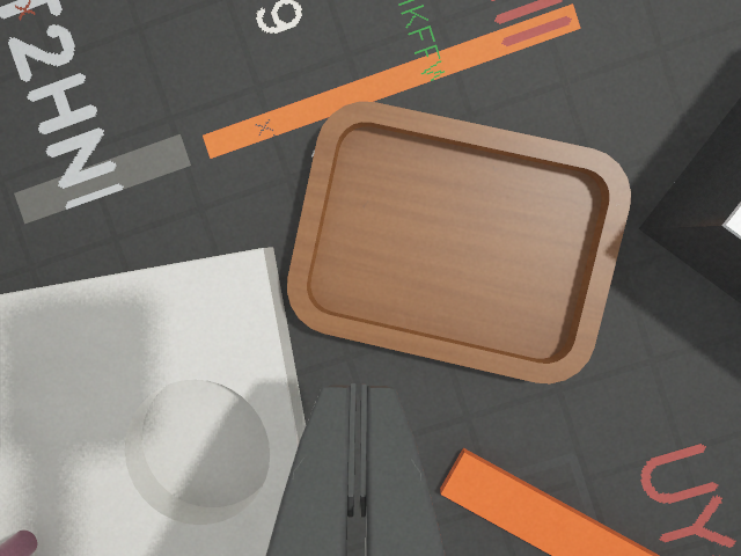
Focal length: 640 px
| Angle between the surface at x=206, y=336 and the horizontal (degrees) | 0 deg |
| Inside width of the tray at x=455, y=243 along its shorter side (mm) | 58 millimeters |
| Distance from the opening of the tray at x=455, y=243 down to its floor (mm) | 8 millimeters |
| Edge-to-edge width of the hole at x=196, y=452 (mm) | 45 millimeters |
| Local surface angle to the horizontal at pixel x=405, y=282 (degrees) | 0 deg |
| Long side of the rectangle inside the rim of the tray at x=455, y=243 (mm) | 81 millimeters |
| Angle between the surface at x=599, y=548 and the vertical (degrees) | 90 deg |
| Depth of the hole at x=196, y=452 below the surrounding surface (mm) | 13 millimeters |
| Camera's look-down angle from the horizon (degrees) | 85 deg |
